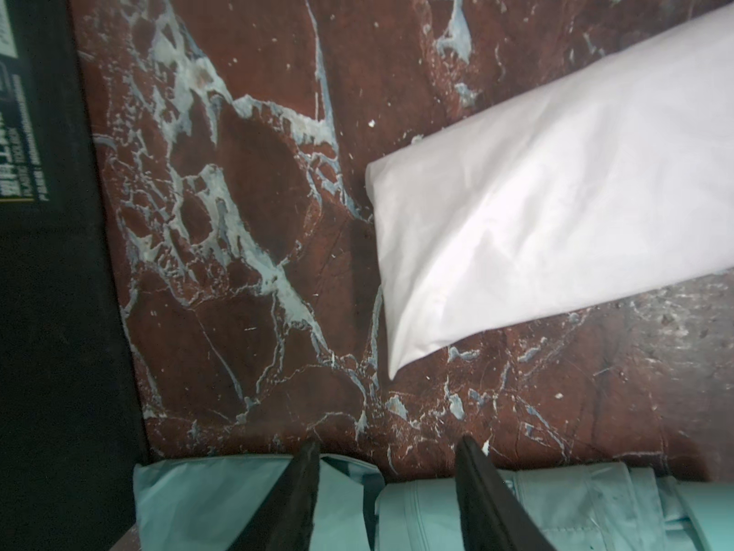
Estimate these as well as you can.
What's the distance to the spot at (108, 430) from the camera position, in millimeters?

roughly 210 mm

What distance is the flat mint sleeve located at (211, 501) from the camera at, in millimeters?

roughly 196 mm

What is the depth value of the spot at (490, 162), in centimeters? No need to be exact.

roughly 9 cm

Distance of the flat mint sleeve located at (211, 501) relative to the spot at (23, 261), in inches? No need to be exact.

roughly 6 in

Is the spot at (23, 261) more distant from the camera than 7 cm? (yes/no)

yes

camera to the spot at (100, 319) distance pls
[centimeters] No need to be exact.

roughly 20 cm

